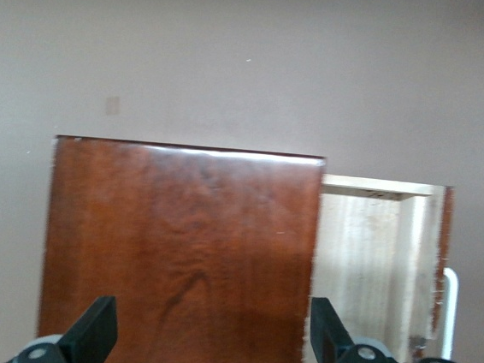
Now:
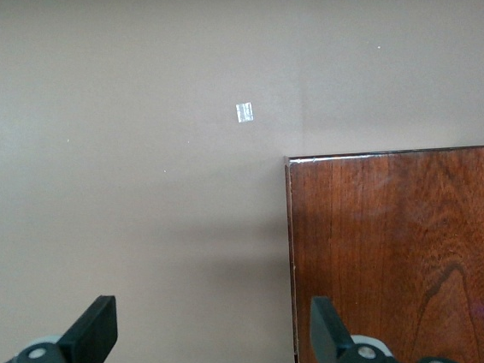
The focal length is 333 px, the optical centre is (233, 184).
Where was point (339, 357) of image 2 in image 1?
on the gripper
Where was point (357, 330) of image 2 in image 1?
hidden
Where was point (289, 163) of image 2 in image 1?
[56, 140]
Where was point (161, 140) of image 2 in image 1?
[32, 122]
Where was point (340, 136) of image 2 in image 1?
[200, 143]
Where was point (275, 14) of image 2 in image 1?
[157, 15]
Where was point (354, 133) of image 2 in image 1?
[214, 142]
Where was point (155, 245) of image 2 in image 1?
[8, 226]
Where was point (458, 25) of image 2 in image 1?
[328, 50]
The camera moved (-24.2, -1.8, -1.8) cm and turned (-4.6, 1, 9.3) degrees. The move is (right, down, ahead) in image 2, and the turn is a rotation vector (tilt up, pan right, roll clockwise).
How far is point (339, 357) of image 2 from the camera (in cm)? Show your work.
In image 1: it moves with the camera, so can't triangulate
Depth by eye ≈ 11.1 cm
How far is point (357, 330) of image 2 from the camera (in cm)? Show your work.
In image 1: hidden, so can't triangulate
Depth by eye ≈ 34.0 cm
